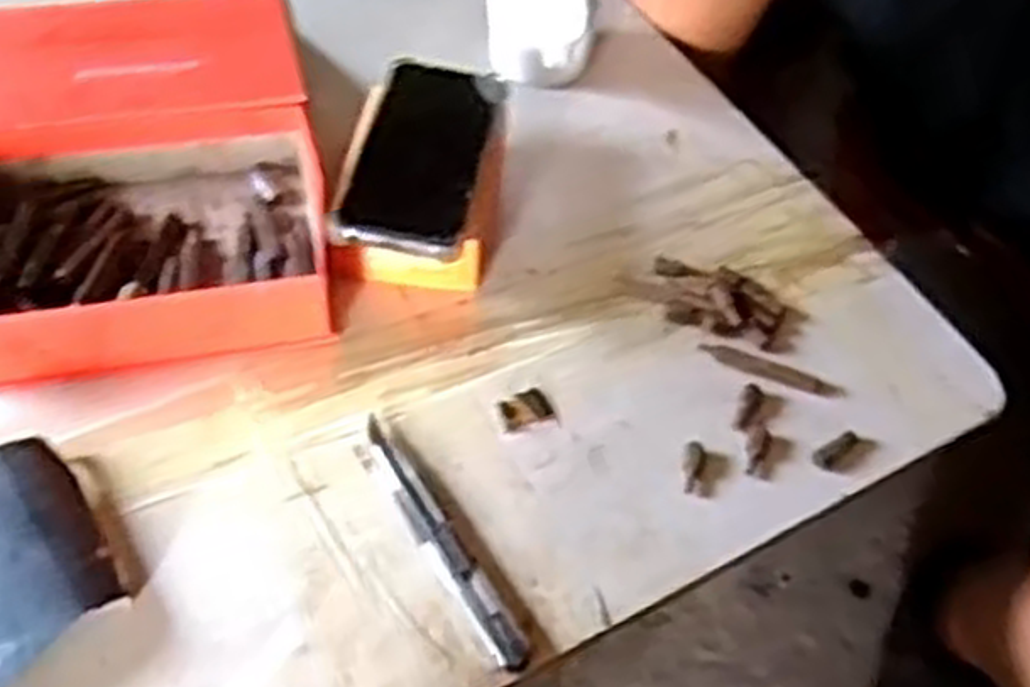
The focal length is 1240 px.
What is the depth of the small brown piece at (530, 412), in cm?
67.6
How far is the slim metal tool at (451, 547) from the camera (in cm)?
61.4
